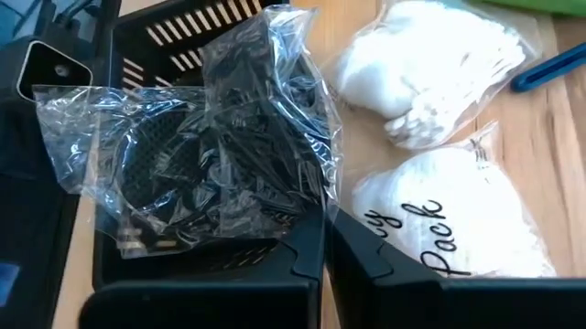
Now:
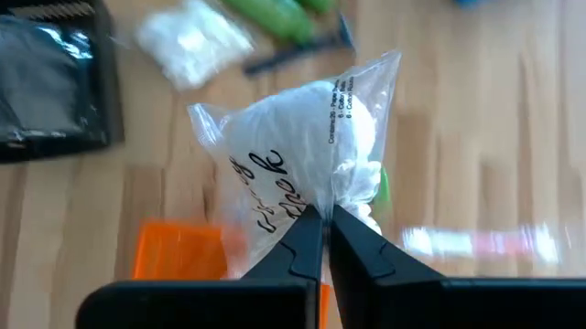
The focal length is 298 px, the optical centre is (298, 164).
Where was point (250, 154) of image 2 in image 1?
moved
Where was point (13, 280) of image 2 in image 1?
out of view
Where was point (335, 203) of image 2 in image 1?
moved
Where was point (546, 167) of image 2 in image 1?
out of view
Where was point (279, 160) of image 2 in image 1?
moved
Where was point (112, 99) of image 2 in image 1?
hidden
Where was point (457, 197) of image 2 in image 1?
out of view
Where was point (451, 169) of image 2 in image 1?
out of view
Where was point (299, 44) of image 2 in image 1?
out of view
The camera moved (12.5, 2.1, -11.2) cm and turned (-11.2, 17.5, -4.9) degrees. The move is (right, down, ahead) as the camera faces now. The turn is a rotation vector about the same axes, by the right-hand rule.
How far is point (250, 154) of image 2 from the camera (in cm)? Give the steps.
Match in image 1: it moved, so can't triangulate
Depth by eye ~ 11.5 cm
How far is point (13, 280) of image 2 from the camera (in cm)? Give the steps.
Match in image 1: out of view, so can't triangulate
Depth by eye ~ 26.2 cm
